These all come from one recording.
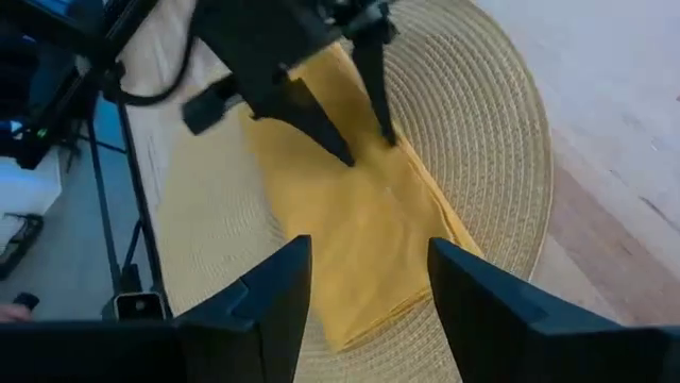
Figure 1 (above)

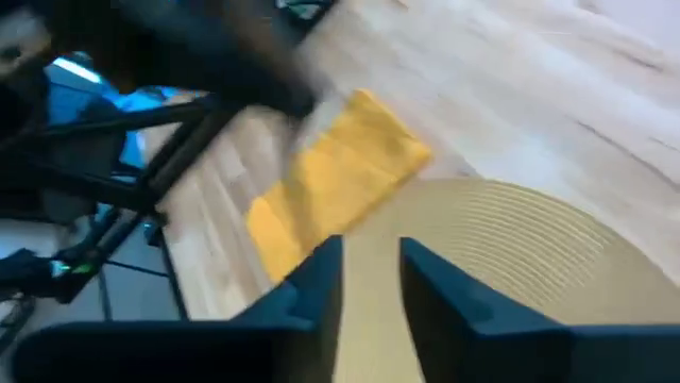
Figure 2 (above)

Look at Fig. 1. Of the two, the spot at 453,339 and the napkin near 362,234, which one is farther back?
the napkin near 362,234
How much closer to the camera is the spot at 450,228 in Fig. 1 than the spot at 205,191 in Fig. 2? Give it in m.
0.324 m
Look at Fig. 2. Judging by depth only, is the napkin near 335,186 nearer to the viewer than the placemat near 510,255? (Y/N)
N
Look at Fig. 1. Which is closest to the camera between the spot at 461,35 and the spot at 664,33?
the spot at 664,33
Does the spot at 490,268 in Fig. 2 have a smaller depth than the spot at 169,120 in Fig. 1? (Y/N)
Y
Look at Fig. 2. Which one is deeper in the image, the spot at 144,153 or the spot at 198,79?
the spot at 144,153
